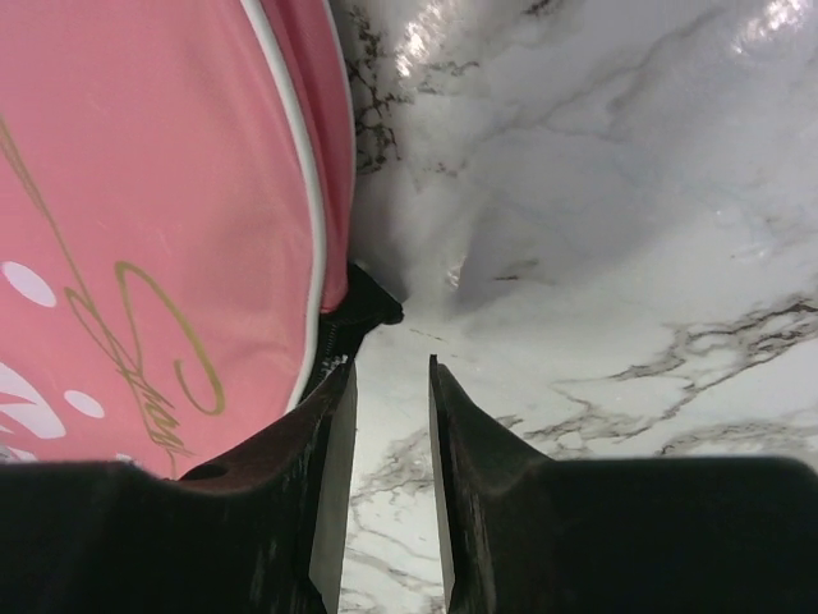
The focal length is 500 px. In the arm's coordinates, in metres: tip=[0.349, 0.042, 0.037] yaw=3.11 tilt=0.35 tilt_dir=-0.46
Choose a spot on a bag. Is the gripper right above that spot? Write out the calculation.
Bag: pixel (177, 163)
Where the gripper would land: (416, 324)
Offset right in the picture ≈ -0.050 m
Offset up in the picture ≈ 0.062 m
Picture right, in the arm's axes = (cos(yaw), sin(yaw)) = (cos(3.11), sin(3.11)) = (-1.000, 0.032)
Picture up, in the arm's axes = (-sin(yaw), cos(yaw)) = (-0.032, -1.000)
Move = offset right × picture right + offset up × picture up = -0.050 × (-1.000, 0.032) + 0.062 × (-0.032, -1.000) = (0.048, -0.064) m
Goal = tip + move = (0.349, 0.042) + (0.048, -0.064) = (0.397, -0.022) m
Length of the move = √(0.048² + (-0.064)²) = 0.080 m
Lined up (within 0.02 m)? 0.080 ≥ 0.02, so no
